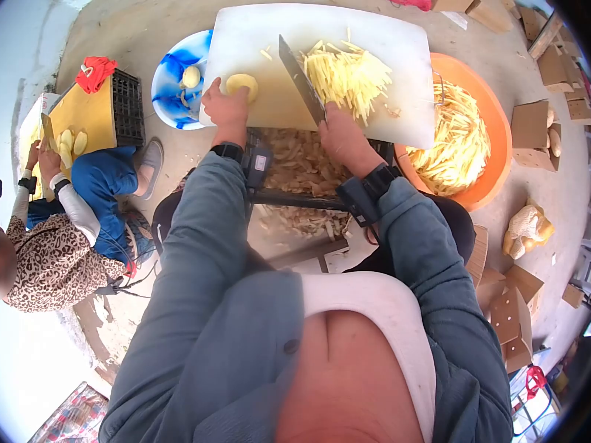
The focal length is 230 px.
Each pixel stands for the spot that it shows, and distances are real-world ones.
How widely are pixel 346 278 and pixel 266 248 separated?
23.15 inches

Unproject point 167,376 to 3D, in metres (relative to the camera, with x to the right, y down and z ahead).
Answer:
(-0.095, 0.122, 0.124)

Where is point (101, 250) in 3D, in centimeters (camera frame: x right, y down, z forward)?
(-60.4, 9.7, 51.3)

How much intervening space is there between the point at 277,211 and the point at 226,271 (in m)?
0.518

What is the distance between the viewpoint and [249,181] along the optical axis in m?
0.340

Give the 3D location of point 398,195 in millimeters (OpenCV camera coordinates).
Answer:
(141, -35, 286)

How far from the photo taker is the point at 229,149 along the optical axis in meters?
0.322

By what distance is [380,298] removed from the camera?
220 millimetres

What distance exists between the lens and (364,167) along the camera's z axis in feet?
1.007

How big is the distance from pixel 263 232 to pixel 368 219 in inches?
21.58

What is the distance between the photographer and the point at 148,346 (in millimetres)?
144

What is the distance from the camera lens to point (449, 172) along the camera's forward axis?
56.7cm

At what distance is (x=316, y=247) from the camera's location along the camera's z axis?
795mm

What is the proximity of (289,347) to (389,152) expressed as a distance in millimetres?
458

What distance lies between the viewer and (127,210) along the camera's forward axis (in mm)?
804

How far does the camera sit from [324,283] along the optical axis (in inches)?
9.74

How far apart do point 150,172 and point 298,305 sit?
31.11 inches
